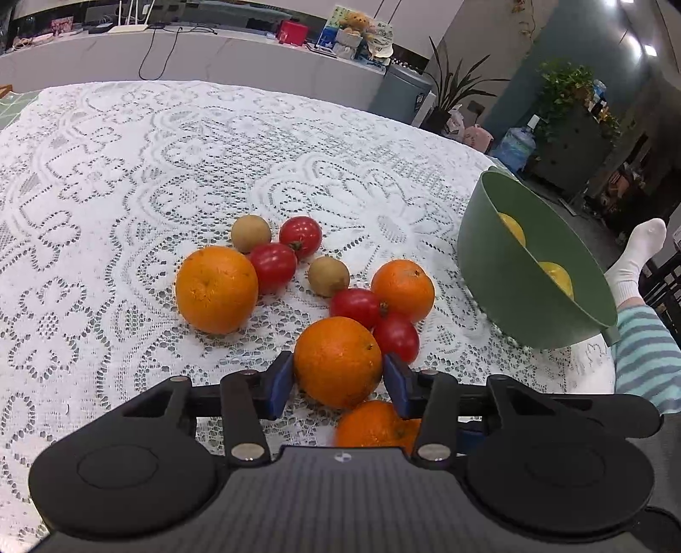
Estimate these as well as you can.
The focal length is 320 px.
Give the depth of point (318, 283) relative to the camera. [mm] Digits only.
195
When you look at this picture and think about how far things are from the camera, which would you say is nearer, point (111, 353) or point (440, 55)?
point (111, 353)
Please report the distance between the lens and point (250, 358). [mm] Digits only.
166
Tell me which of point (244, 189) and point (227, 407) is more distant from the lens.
point (244, 189)
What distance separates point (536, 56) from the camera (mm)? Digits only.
1674
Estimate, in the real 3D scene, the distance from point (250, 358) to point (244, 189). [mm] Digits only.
154
